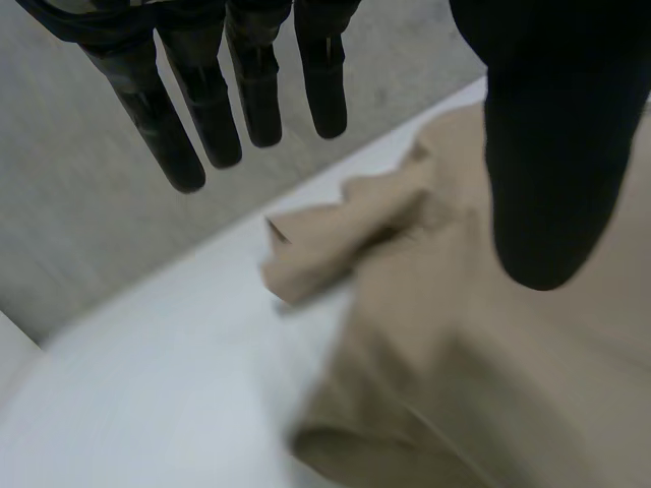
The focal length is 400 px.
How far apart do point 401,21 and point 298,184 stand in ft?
1.227

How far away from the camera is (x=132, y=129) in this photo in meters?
0.661

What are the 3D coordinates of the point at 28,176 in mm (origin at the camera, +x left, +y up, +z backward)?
(474, 113, -631)

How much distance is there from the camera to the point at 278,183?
2.533 ft

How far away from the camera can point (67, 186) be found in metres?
0.653

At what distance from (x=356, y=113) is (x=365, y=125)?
3.1 cm

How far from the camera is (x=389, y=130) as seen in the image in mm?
820

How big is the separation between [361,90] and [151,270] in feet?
1.732

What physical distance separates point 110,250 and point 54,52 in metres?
0.320

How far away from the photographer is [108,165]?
665 millimetres

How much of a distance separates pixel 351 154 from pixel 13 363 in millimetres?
676

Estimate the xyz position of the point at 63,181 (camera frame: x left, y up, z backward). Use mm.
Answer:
(431, 108, -649)

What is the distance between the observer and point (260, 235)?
0.675 metres

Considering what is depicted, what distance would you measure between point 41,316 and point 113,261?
153 mm

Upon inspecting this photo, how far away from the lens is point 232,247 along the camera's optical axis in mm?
679

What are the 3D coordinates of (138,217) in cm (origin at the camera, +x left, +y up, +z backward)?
(33.2, 5.4, -70.3)

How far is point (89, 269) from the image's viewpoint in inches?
27.51

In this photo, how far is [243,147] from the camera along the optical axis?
0.734 m
